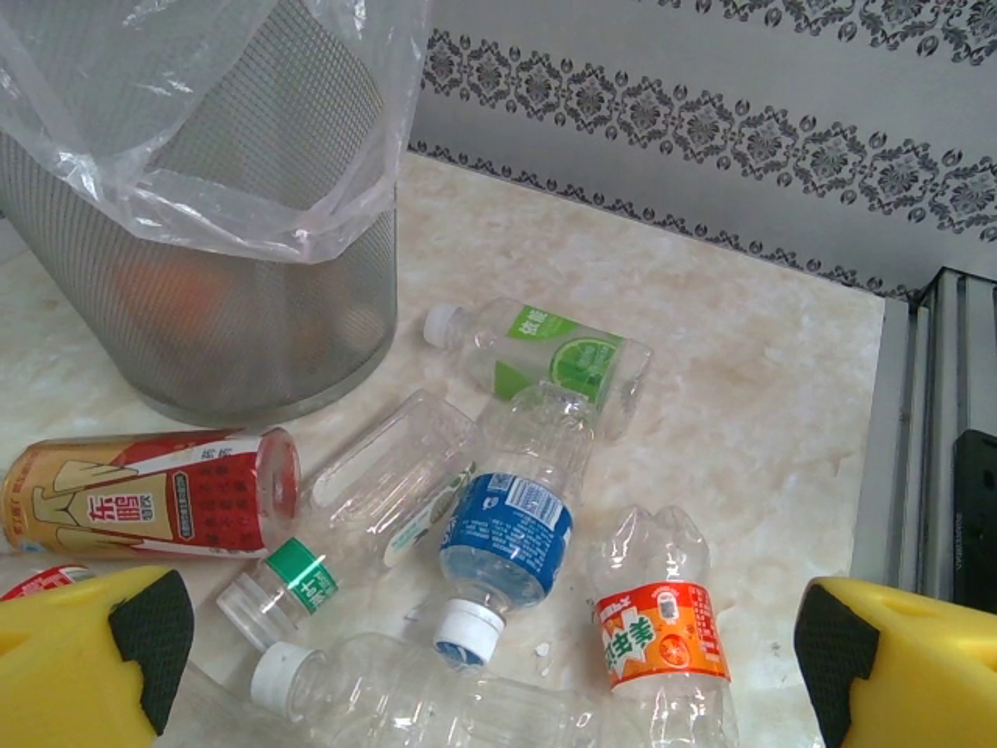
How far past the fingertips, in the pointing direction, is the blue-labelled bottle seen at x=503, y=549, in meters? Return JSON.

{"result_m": 0.17}

